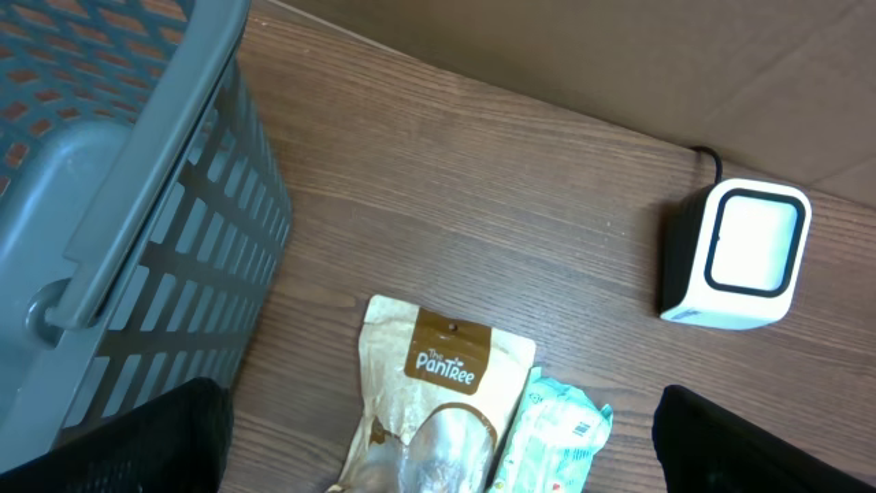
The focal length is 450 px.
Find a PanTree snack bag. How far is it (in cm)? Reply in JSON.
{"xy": [445, 364], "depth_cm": 36.8}
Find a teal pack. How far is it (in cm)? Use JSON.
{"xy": [561, 429], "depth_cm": 37.3}
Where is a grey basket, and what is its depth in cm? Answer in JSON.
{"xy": [147, 207], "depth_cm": 14.9}
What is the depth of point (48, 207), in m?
0.390
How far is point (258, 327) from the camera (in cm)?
39.7
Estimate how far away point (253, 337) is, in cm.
39.5
